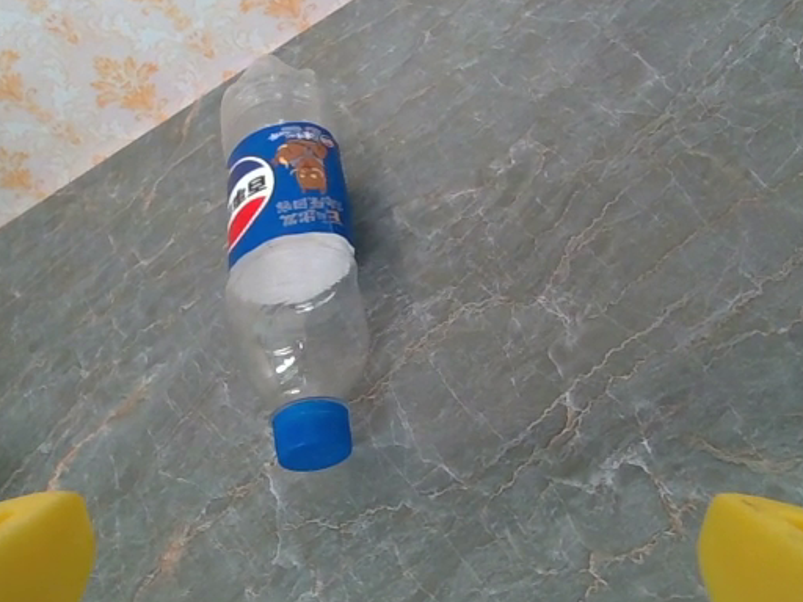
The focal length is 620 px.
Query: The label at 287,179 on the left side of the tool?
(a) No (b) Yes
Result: (b) Yes
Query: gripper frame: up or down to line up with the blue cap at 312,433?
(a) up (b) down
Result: (b) down
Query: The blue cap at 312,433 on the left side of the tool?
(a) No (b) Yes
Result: (b) Yes
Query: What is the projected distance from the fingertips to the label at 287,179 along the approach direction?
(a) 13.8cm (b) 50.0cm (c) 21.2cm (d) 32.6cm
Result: (c) 21.2cm
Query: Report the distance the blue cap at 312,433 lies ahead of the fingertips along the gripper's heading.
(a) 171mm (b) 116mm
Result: (b) 116mm
